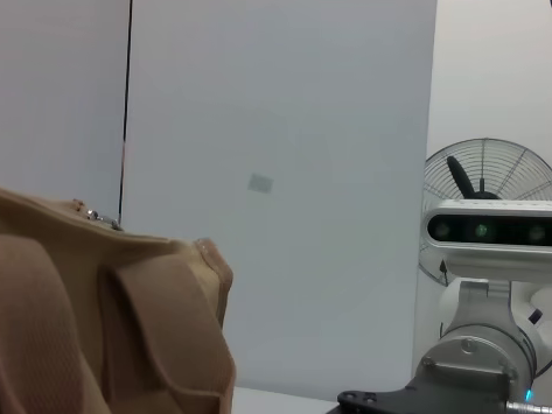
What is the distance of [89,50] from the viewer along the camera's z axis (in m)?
0.917

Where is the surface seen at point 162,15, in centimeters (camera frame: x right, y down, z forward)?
(-15.9, -26.9, 100.4)

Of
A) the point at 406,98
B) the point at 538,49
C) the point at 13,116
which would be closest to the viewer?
the point at 13,116

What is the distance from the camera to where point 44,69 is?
2.704 ft

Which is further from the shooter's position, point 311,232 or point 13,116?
point 311,232

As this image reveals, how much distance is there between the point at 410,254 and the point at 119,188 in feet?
1.383

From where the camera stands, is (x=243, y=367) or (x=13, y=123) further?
(x=243, y=367)

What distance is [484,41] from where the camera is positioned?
262.4 centimetres

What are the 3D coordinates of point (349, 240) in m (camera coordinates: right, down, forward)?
(0.093, 0.043, 0.910)

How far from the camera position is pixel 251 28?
959 mm

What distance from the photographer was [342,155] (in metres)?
0.915

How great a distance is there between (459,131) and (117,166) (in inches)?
73.96

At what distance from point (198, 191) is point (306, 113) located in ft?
0.600

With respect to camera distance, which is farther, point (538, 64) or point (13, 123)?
point (538, 64)

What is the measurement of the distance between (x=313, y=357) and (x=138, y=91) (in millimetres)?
446

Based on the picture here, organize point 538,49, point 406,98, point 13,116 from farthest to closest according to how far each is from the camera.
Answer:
point 538,49, point 406,98, point 13,116

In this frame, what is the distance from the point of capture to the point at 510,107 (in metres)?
2.601

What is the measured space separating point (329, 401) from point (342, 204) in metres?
0.252

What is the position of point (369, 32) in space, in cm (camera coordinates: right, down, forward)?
(11.6, -21.9, 90.7)

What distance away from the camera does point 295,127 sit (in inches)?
36.85

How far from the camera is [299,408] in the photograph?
2.806 ft

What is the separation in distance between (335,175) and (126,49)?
1.168 feet

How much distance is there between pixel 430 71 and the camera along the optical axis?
884 mm
